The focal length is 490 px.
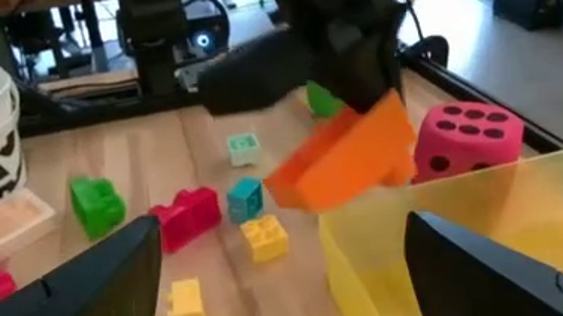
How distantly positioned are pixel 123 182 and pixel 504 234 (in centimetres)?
37.6

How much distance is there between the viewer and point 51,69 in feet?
9.20

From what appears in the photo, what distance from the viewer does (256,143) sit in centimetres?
53.3

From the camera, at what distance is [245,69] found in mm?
229

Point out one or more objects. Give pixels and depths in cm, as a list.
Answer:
- orange block [344, 161]: 27.7 cm

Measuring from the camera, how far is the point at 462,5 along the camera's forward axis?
410.4 centimetres

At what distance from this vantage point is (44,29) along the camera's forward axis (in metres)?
2.61

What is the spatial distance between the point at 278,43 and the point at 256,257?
21.7cm

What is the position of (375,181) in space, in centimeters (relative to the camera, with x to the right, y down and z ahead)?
(5.4, 1.3, 28.9)

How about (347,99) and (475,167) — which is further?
(475,167)

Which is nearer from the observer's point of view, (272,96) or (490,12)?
(272,96)

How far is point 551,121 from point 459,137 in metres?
2.31

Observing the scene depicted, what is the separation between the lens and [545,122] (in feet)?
7.87

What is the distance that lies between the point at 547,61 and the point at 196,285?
322.0 cm

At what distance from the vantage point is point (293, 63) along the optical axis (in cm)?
23.6

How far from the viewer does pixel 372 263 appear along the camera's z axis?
39.3 centimetres

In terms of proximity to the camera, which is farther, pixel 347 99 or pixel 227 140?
pixel 227 140

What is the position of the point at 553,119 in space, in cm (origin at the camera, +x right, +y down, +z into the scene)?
(130.7, -18.4, 242.5)
